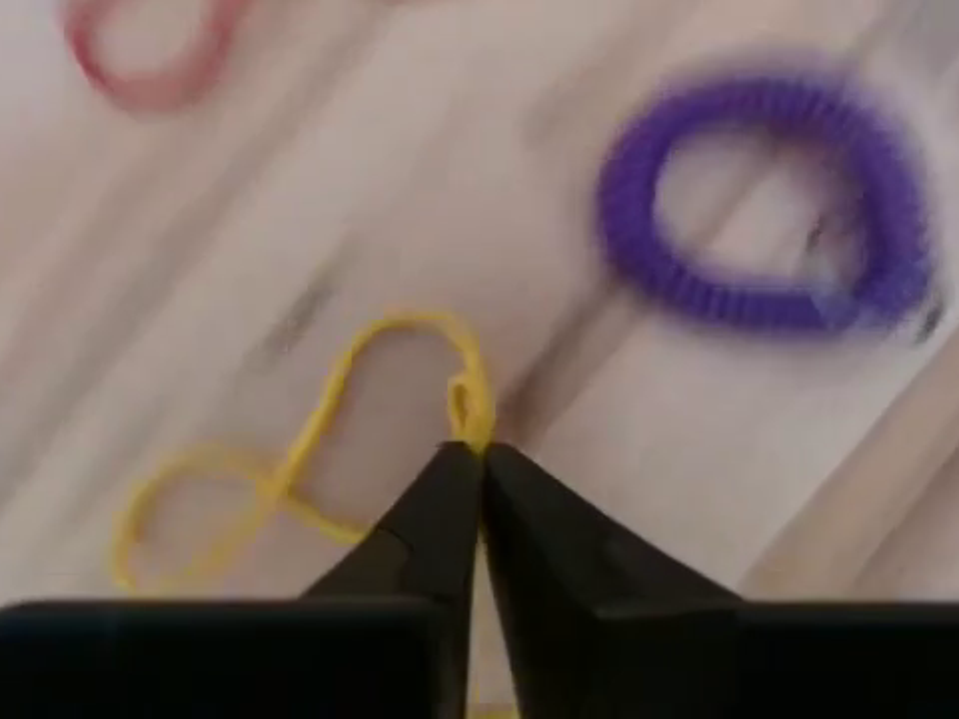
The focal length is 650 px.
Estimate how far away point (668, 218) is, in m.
0.11
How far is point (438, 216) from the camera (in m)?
0.12
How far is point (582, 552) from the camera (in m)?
0.07
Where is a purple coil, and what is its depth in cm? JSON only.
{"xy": [808, 108], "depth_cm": 10.7}
